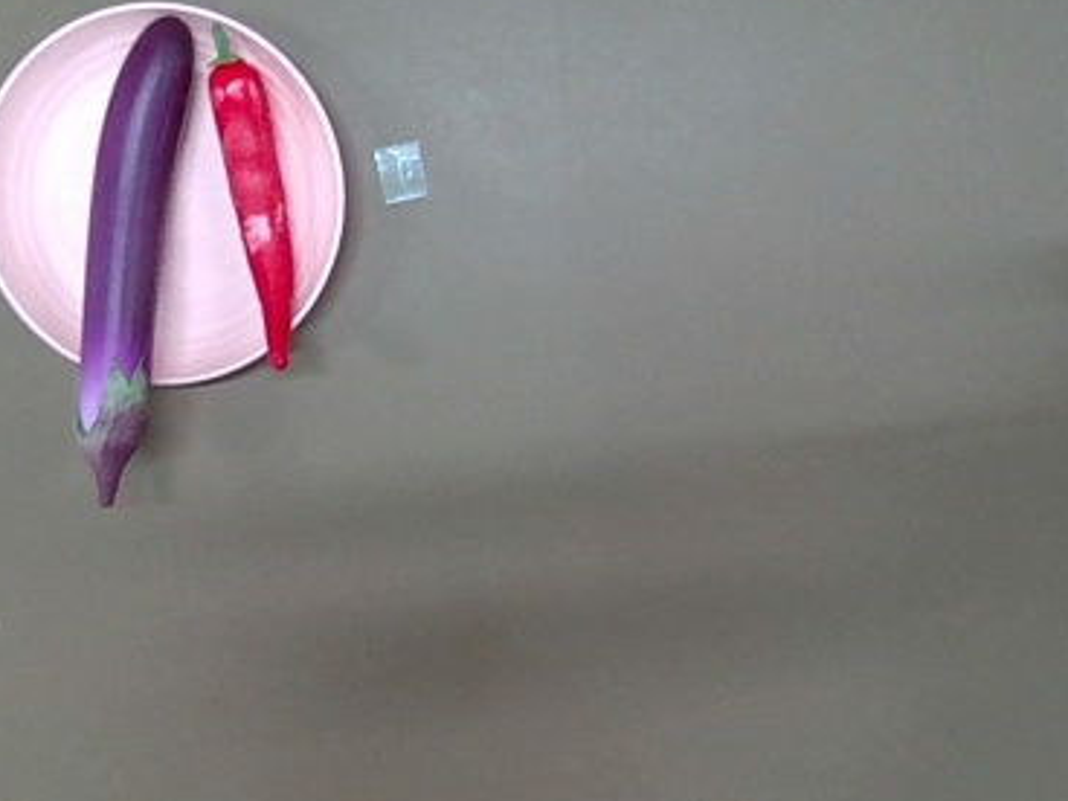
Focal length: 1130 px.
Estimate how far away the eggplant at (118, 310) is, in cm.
58.1
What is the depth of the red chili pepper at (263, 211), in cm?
57.8
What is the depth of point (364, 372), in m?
0.621
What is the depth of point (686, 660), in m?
0.634
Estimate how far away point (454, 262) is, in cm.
61.0
